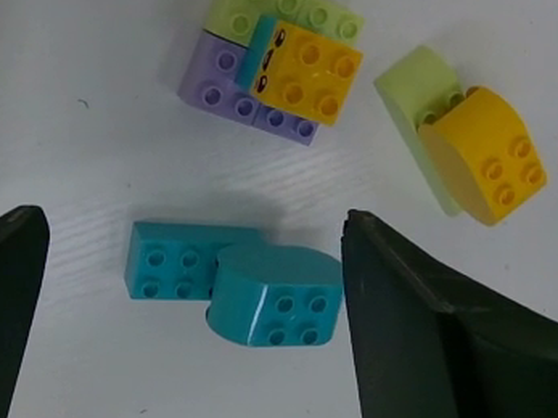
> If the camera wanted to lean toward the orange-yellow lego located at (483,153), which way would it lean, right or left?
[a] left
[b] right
b
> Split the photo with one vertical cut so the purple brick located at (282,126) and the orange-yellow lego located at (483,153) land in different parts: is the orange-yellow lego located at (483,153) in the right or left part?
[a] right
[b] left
a
